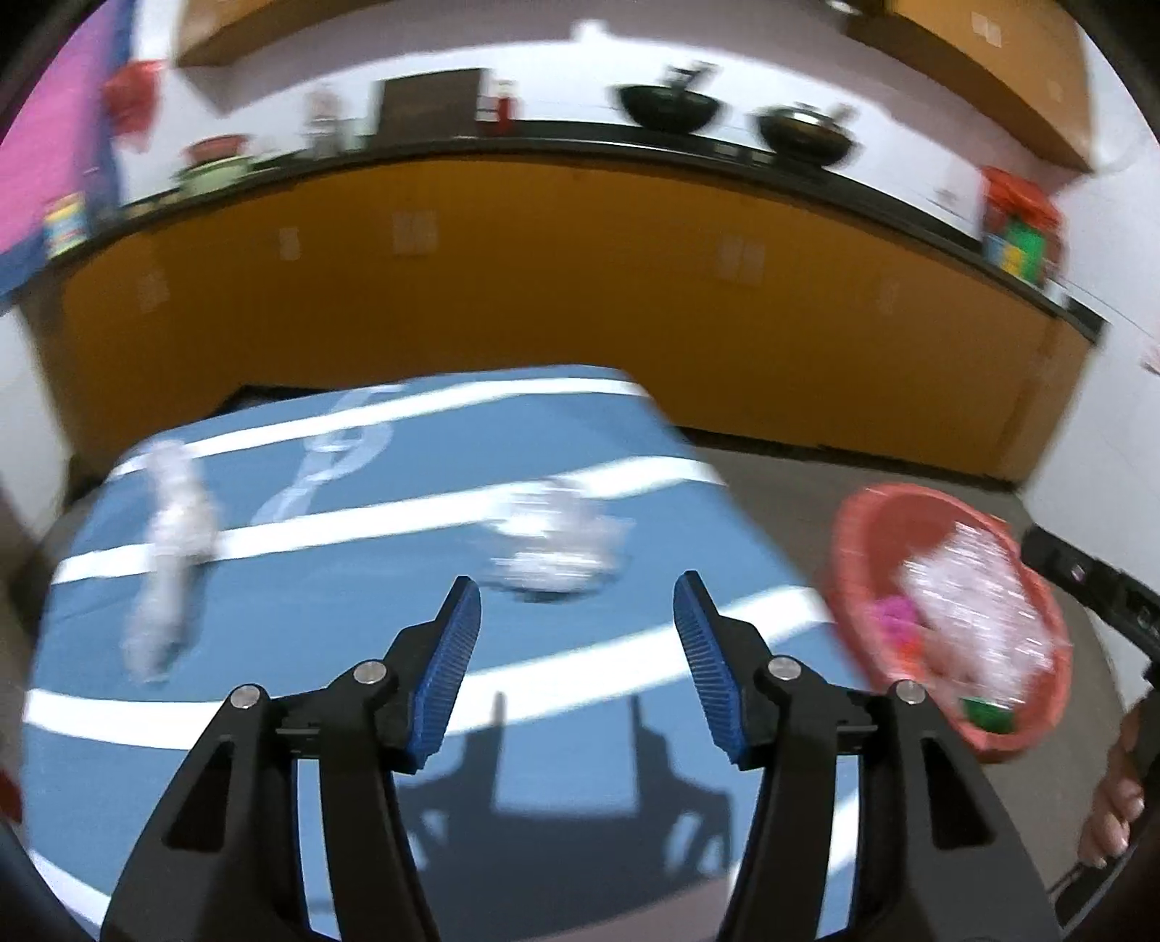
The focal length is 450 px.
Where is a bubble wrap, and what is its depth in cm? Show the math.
Pixel: (553, 535)
Edge pixels: (524, 590), (585, 495)
Size in pixels = sqrt((585 - 524)^2 + (590 - 495)^2) = 113 px
Real size: about 6.2 cm
Depth = focal length * real size / size in pixels = 450 * 6.2 / 113 = 24.7 cm
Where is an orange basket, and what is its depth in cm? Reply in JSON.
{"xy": [884, 524], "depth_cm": 35.3}
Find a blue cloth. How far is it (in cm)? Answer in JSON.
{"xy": [610, 809], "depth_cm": 14.8}
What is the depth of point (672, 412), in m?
1.178
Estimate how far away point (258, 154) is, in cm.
115.3
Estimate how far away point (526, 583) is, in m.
0.236
